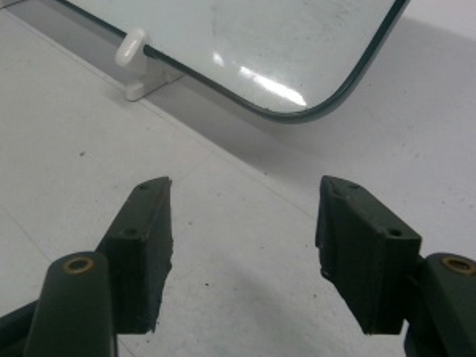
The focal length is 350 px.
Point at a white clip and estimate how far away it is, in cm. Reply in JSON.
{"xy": [156, 72], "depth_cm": 20.6}
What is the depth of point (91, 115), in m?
0.200
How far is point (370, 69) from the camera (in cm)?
23.0
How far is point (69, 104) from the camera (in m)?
0.206
